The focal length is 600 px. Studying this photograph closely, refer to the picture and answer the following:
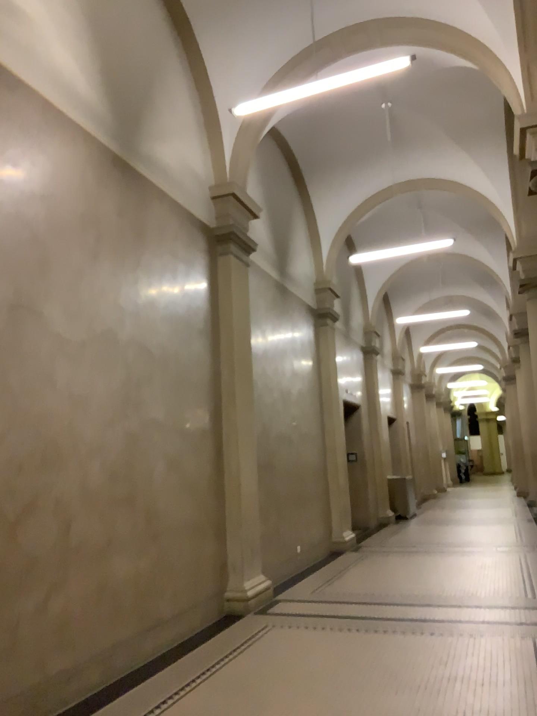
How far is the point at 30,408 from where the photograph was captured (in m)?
3.89

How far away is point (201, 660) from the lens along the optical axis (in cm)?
461

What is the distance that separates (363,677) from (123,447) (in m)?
2.44

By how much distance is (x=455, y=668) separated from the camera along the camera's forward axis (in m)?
4.14

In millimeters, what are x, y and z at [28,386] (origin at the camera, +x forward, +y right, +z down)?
(3881, -1545, 230)

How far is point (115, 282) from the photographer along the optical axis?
4973 mm

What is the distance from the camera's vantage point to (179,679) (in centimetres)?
427

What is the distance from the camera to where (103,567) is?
14.6ft

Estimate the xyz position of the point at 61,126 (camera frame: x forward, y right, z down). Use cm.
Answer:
(456, -156, -170)

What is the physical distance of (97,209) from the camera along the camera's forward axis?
193 inches

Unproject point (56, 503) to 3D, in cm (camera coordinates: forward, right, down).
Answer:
(402, -141, 102)

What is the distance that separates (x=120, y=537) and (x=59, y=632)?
88cm

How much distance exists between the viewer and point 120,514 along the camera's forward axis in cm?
472

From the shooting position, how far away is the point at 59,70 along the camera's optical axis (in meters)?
4.55
